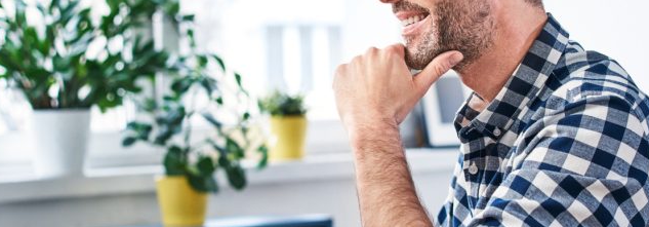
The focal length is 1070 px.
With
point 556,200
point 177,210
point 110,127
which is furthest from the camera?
point 110,127

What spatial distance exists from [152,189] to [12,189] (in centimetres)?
45

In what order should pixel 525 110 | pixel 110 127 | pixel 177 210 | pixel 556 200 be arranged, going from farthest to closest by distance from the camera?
pixel 110 127
pixel 177 210
pixel 525 110
pixel 556 200

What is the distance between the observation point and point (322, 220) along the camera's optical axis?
3.32 metres

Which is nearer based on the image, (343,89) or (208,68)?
(343,89)

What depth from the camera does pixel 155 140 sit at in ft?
10.2

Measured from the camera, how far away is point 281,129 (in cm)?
376

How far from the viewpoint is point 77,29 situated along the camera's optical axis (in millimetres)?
3093

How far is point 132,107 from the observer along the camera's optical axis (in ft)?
12.1

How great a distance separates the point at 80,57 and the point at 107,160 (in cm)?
63

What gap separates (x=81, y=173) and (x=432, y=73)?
193 centimetres

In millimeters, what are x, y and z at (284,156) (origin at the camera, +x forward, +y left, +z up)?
(3768, 141, -152)

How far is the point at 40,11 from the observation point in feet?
10.1

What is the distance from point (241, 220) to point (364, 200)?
2.01 metres

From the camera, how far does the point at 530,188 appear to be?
3.90ft

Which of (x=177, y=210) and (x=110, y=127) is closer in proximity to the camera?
(x=177, y=210)

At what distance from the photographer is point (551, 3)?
367 centimetres

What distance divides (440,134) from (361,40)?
1.59 feet

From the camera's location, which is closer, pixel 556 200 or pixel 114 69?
pixel 556 200

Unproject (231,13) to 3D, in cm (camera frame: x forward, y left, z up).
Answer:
(394, 35, 37)

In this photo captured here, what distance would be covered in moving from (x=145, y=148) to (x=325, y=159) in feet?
2.14

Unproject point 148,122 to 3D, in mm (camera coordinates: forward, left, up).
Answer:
(3537, 586, -31)

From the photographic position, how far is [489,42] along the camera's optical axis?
1491 mm
